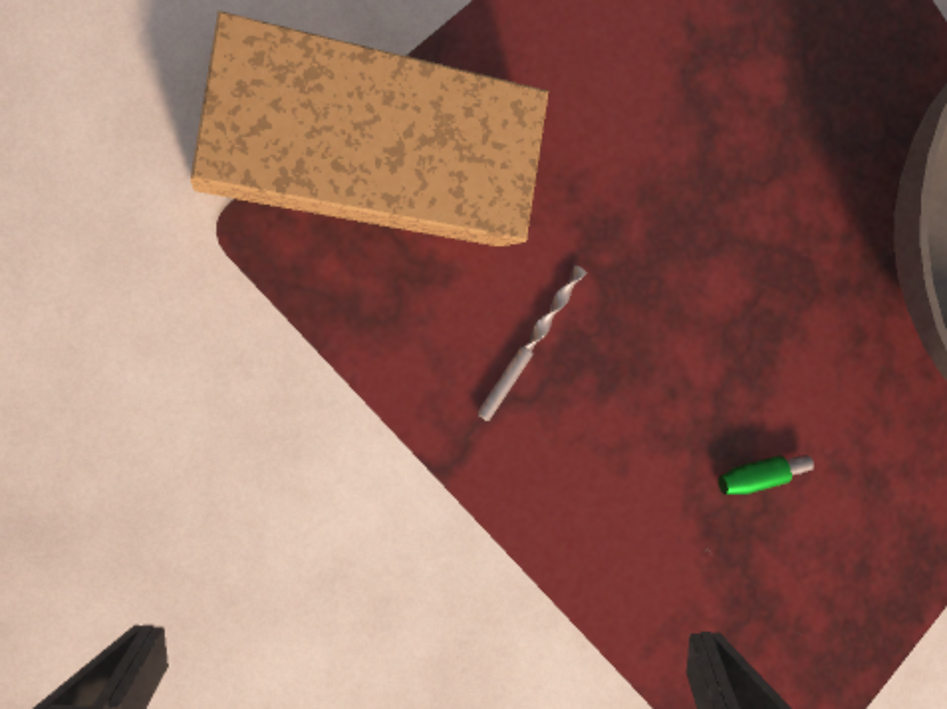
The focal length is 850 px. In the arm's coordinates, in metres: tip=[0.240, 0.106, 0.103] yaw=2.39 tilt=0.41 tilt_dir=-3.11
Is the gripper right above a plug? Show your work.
Plug: at (763, 473)
Where the gripper would land: (344, 498)
Error right in the picture ≈ 0.135 m
Error up in the picture ≈ 0.002 m
Picture right, in the arm's axes = (cos(yaw), sin(yaw)) = (cos(2.39), sin(2.39)) = (-0.731, 0.683)
Picture up, in the arm's axes = (-sin(yaw), cos(yaw)) = (-0.683, -0.731)
Move = error right × picture right + error up × picture up = 0.135 × (-0.731, 0.683) + 0.002 × (-0.683, -0.731) = (-0.100, 0.091) m
Goal = tip + move = (0.240, 0.106) + (-0.100, 0.091) = (0.140, 0.197) m
Length of the move = √((-0.100)² + 0.091²) = 0.135 m
Lined up (within 0.02 m)? 0.135 ≥ 0.02, so no
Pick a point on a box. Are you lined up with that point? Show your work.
Box: at (366, 134)
Where the gripper would land: (344, 498)
Error right in the picture ≈ 0.001 m
Error up in the picture ≈ 0.100 m
Picture right, in the arm's axes = (cos(yaw), sin(yaw)) = (cos(2.39), sin(2.39)) = (-0.731, 0.683)
Picture up, in the arm's axes = (-sin(yaw), cos(yaw)) = (-0.683, -0.731)
Move = error right × picture right + error up × picture up = 0.001 × (-0.731, 0.683) + 0.100 × (-0.683, -0.731) = (-0.069, -0.072) m
Goal = tip + move = (0.240, 0.106) + (-0.069, -0.072) = (0.171, 0.034) m
Length of the move = √((-0.069)² + (-0.072)²) = 0.100 m
Lined up (within 0.02 m)? 0.100 ≥ 0.02, so no
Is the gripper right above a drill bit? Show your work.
Drill bit: at (527, 350)
Where the gripper would land: (344, 498)
Error right in the picture ≈ 0.054 m
Error up in the picture ≈ 0.042 m
Picture right, in the arm's axes = (cos(yaw), sin(yaw)) = (cos(2.39), sin(2.39)) = (-0.731, 0.683)
Picture up, in the arm's axes = (-sin(yaw), cos(yaw)) = (-0.683, -0.731)
Move = error right × picture right + error up × picture up = 0.054 × (-0.731, 0.683) + 0.042 × (-0.683, -0.731) = (-0.068, 0.006) m
Goal = tip + move = (0.240, 0.106) + (-0.068, 0.006) = (0.172, 0.112) m
Length of the move = √((-0.068)² + 0.006²) = 0.068 m
Lined up (within 0.02 m)? 0.068 ≥ 0.02, so no
